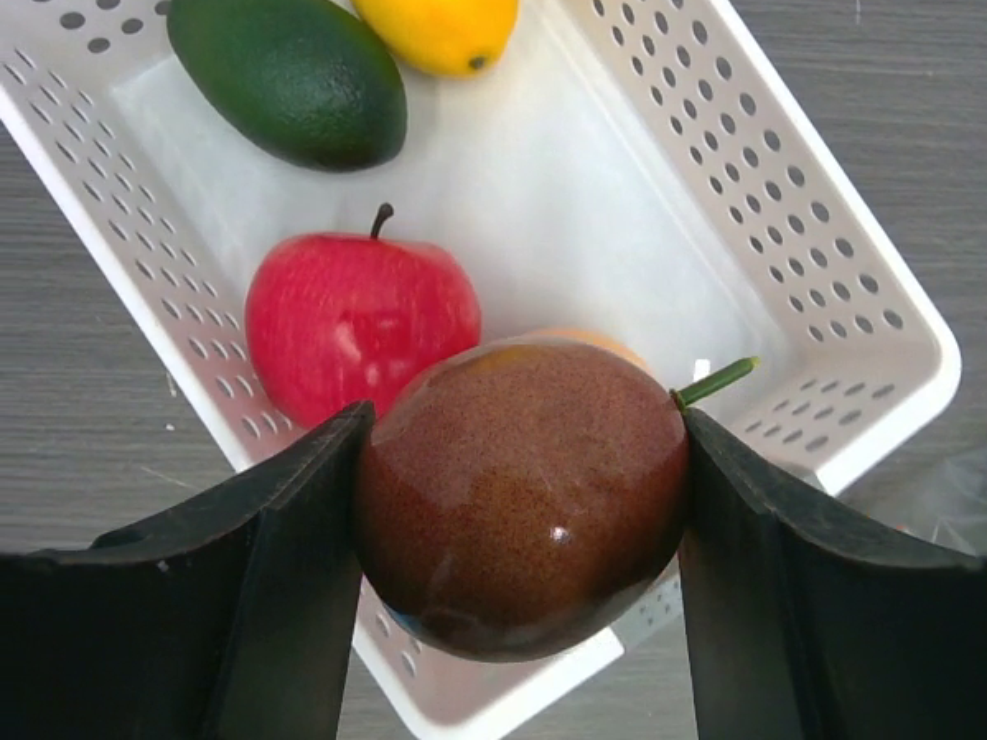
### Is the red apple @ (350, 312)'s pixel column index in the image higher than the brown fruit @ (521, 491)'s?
no

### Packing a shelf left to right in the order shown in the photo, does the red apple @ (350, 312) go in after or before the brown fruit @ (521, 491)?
before

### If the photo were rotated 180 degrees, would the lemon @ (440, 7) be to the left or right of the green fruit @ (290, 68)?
left

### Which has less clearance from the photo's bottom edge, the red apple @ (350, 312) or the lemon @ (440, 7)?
the red apple

